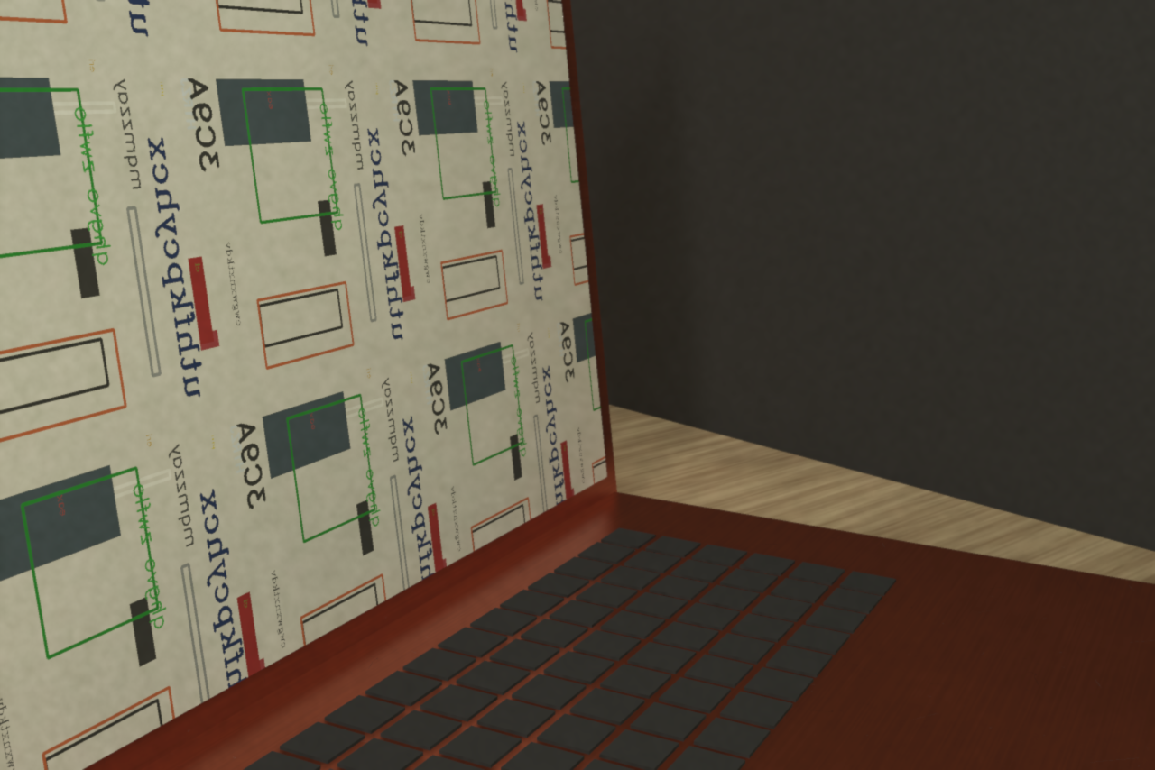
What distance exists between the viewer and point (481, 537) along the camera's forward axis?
493 mm

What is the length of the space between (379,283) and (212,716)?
0.477 feet

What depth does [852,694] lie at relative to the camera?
0.399 meters

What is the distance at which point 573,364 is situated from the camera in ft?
1.822

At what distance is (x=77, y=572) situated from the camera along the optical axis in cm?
33.1

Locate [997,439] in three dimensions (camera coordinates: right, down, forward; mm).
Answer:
(188, 24, 608)

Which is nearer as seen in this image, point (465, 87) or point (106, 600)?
point (106, 600)

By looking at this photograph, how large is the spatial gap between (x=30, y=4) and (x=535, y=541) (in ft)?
0.911

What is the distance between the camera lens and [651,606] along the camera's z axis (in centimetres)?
46.0

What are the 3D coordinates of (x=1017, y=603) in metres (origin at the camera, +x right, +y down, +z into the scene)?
(0.152, 0.076, 0.471)

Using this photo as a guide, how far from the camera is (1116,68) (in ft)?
1.787

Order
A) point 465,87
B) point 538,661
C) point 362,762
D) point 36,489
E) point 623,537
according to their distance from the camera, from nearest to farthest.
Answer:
point 36,489 → point 362,762 → point 538,661 → point 465,87 → point 623,537

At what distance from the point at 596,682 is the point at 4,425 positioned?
18.3 centimetres

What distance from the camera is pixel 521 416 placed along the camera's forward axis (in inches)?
20.40

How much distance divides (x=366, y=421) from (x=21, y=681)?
14.4 centimetres

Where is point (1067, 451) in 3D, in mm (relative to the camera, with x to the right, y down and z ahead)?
(210, 29, 584)

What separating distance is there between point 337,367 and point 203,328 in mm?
58

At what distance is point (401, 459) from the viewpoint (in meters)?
0.450

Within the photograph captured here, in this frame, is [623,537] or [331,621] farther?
[623,537]

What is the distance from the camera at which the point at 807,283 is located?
0.675 meters

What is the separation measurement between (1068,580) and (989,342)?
0.143 metres

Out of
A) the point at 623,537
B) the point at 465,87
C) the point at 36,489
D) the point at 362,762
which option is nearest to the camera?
the point at 36,489

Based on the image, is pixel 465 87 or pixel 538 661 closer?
pixel 538 661
